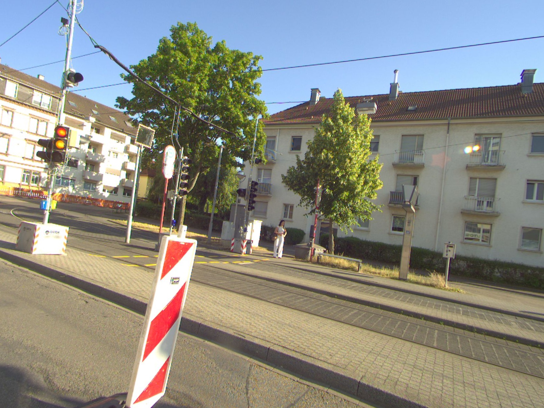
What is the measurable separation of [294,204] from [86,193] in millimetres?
36099

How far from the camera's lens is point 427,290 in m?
11.6

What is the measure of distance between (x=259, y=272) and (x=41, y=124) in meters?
46.9

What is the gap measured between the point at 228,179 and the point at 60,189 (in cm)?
2437

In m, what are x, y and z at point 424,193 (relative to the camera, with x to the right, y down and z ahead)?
(10.82, -0.69, 24.51)

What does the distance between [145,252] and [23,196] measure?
116ft

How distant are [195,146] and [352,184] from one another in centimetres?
1006

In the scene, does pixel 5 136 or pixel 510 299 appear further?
pixel 5 136

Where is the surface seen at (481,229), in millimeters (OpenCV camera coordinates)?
(13844, 1626, 22939)

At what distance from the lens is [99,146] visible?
51.3m

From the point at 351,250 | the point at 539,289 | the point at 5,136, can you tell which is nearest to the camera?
the point at 539,289

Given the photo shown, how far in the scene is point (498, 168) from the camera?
72.6ft

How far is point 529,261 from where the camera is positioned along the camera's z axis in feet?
70.4

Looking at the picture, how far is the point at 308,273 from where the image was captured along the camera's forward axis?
39.9 feet

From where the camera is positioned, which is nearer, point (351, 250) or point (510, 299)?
point (510, 299)

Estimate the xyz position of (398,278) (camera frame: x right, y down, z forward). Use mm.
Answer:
(4934, 2826, 13310)

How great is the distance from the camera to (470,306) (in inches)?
402

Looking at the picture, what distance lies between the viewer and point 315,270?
1277 centimetres

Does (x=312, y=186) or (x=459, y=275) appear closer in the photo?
(x=312, y=186)

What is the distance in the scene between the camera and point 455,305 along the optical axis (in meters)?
10.1

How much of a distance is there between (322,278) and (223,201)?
32.5 metres

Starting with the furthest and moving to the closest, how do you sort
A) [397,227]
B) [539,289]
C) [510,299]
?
[397,227]
[539,289]
[510,299]

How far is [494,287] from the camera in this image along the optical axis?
17201 mm
